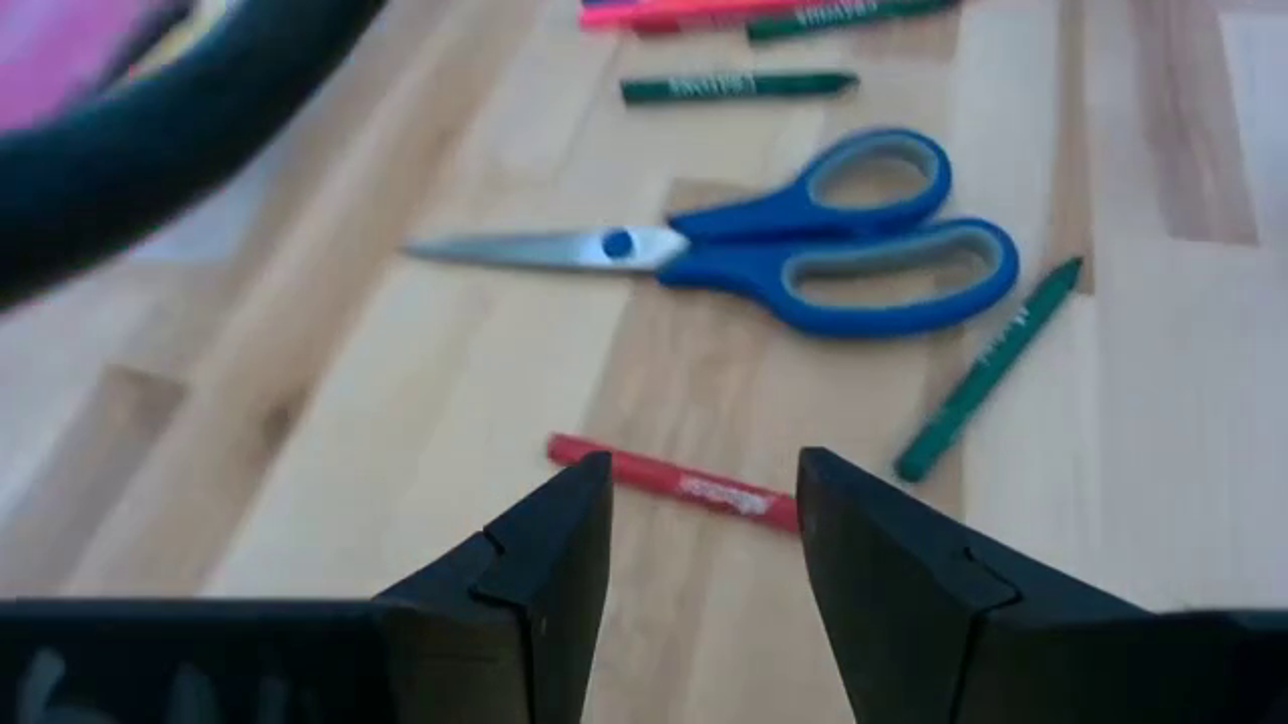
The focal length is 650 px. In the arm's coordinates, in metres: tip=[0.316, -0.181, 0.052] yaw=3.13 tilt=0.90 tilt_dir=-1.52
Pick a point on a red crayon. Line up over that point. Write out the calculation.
Red crayon: pixel (675, 485)
Going straight down, the gripper lands at: (707, 573)
Error right in the picture ≈ -0.008 m
Error up in the picture ≈ 0.022 m
Picture right, in the arm's axes = (cos(yaw), sin(yaw)) = (cos(3.13), sin(3.13)) = (-1.000, 0.012)
Picture up, in the arm's axes = (-sin(yaw), cos(yaw)) = (-0.012, -1.000)
Move = error right × picture right + error up × picture up = -0.008 × (-1.000, 0.012) + 0.022 × (-0.012, -1.000) = (0.008, -0.022) m
Target = tip + move = (0.316, -0.181) + (0.008, -0.022) = (0.324, -0.203) m
Length of the move = √(0.008² + (-0.022)²) = 0.023 m
Lined up to begin with (within 0.02 m)? 0.023 ≥ 0.02, so no
